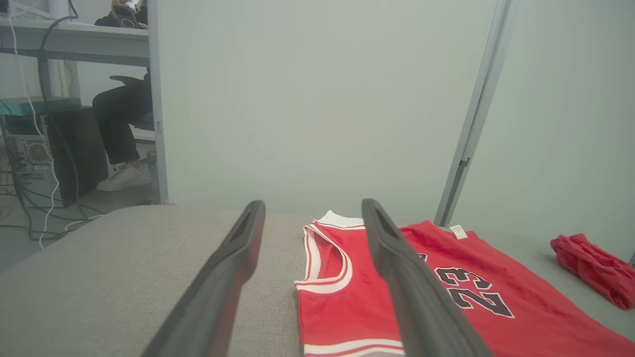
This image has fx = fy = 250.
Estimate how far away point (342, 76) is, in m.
0.721
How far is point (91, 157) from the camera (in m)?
1.314
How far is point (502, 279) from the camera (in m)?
0.376
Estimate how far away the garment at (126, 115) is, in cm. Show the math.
Real span: about 43.4 cm
Opposite edges: (118, 87), (138, 158)
Span in pixels = sqrt((138 - 118)^2 + (158 - 87)^2) = 74 px
Depth = focal length * real span / span in pixels = 250 * 43.4 / 74 = 146.6 cm
